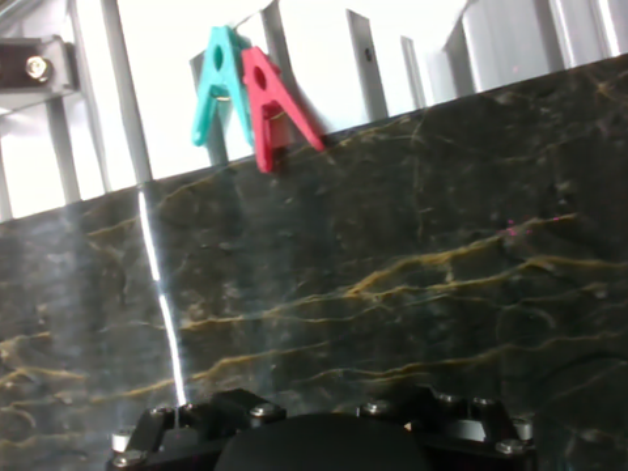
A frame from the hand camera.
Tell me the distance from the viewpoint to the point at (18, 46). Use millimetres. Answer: 289
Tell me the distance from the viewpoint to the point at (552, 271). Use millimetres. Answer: 250
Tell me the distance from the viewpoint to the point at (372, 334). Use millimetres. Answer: 267
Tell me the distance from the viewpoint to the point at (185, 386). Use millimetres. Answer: 287
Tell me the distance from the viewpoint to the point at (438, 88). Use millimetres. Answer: 261
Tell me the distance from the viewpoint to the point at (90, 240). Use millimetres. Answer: 297
